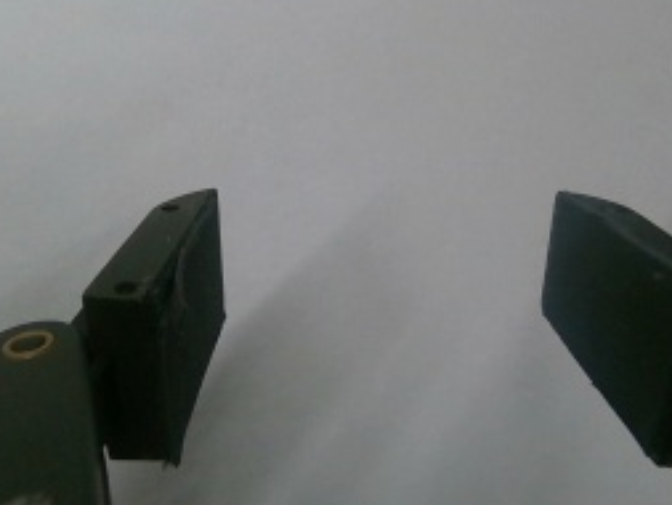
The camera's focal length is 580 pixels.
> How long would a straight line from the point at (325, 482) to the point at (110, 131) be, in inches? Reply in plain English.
The vector from the point at (325, 482) to the point at (110, 131) has a length of 4.0 in.
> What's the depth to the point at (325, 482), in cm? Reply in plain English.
The point at (325, 482) is at a depth of 12.2 cm.
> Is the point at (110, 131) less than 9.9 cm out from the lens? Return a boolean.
False
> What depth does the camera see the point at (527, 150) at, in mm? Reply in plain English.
From where the picture was taken, the point at (527, 150) is about 179 mm away.
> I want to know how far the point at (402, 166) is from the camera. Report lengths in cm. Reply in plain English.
The range from the camera to the point at (402, 166) is 16.5 cm.
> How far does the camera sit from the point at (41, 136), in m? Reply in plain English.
The estimated depth of the point at (41, 136) from the camera is 0.144 m.
